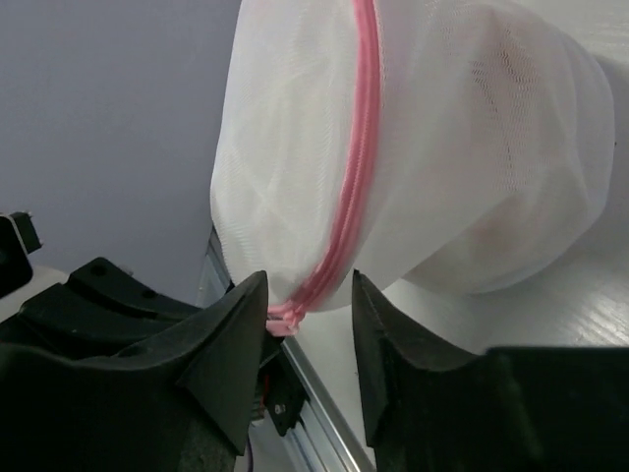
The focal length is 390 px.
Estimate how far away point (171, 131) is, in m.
0.593
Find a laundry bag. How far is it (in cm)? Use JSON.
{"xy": [425, 142], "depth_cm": 13.2}
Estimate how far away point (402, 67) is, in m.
0.121
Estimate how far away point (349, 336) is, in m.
0.348
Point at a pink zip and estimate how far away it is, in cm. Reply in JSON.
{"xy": [287, 315], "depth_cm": 15.2}
